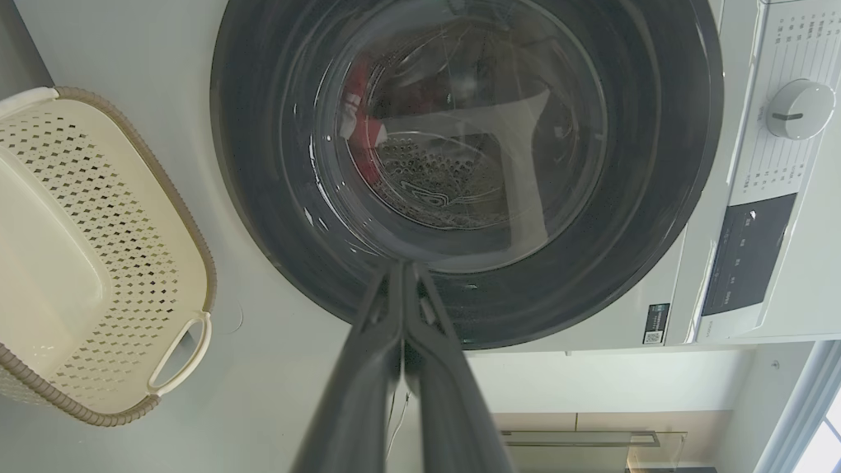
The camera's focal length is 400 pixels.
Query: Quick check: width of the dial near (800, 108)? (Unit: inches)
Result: Approximately 2.0 in.
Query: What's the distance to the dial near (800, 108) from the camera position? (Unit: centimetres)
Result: Depth: 31.4 cm.
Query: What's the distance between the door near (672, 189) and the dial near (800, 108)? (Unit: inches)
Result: Roughly 4.8 in.
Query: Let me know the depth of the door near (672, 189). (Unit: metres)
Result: I'd say 0.331 m.
